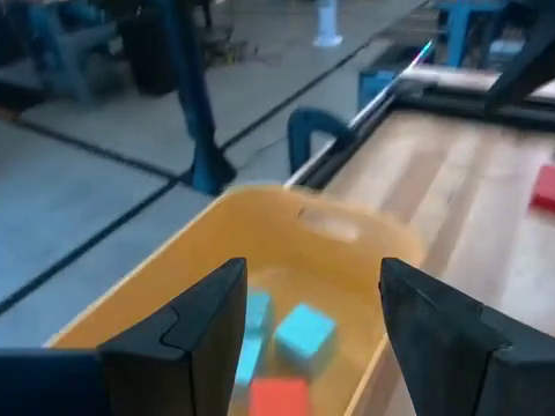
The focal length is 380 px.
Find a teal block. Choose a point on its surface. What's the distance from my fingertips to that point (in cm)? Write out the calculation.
Where the fingertips would meet: at (318, 277), depth ≈ 11.0 cm
Teal block: at (249, 363), depth ≈ 21.7 cm
Forward = object depth − fingertip depth = 21.7 − 11.0 = 10.7 cm
Right of the fingertips ≈ -3.0 cm
Down from the fingertips ≈ 6.9 cm
Distance = √(forward² + right² + down²) = √(10.7² + (-3.0)² + 6.9²) = 13.1 cm
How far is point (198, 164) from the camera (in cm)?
193.6
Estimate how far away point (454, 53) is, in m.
1.386
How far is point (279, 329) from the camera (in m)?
0.231
